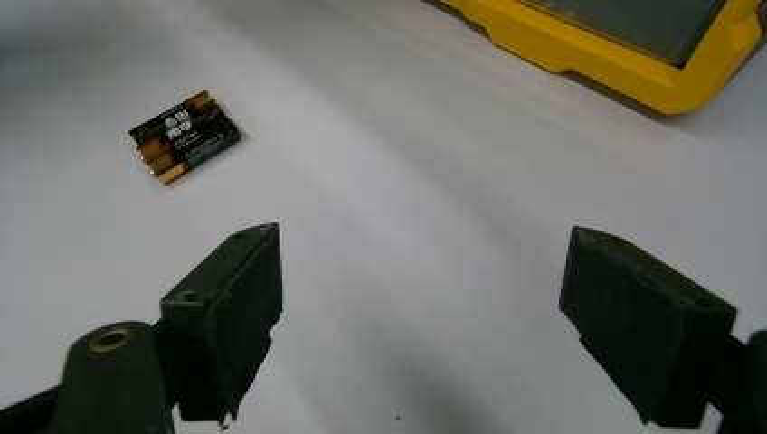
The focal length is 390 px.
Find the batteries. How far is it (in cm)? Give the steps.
Pixel: (185, 136)
Edges: (144, 159), (225, 115)
Span in pixels = √((225 - 144)² + (159 - 115)²) = 92 px
True span ≈ 4.9 cm
Distance = focal length · true span / span in pixels = 390 · 4.9 / 92 = 20.8 cm
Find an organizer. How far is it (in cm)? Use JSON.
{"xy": [579, 49], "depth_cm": 22.0}
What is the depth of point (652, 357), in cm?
7.1
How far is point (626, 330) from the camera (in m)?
0.08
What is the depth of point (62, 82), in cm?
27.7
